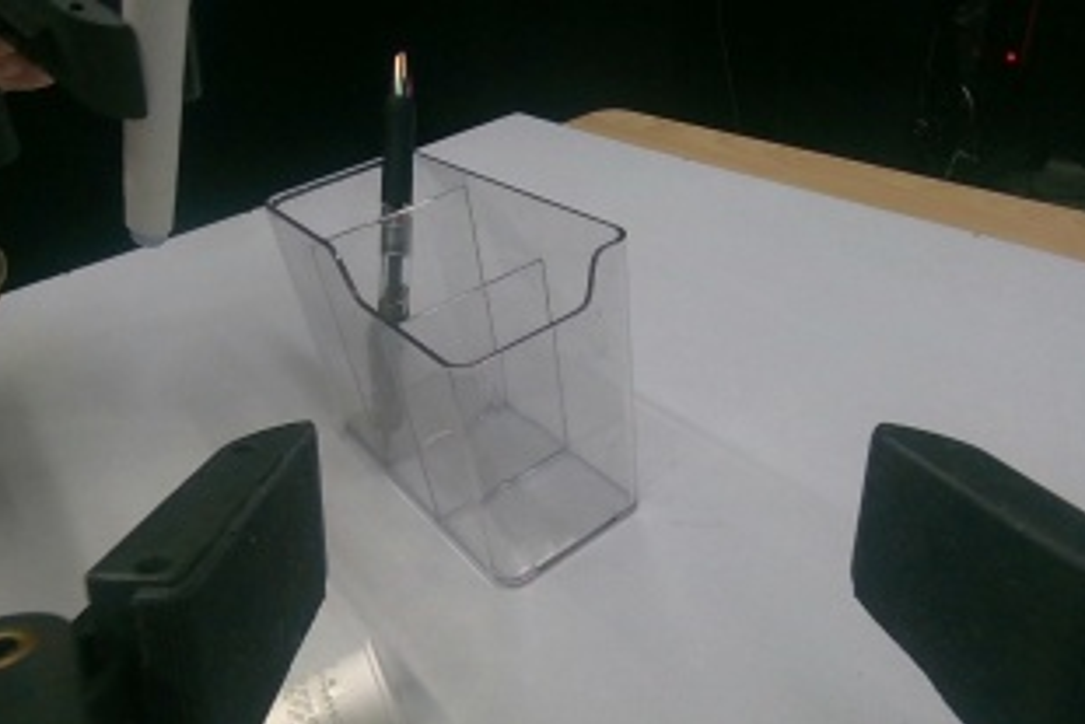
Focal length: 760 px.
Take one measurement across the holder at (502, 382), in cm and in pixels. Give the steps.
Actual size: about 15.4 cm
Opposite edges: (425, 153), (552, 561)
Apparent size = sqrt((552 - 425)^2 + (561 - 153)^2) = 427 px
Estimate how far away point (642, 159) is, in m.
0.538
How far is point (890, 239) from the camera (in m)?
0.394
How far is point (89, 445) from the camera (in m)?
0.344
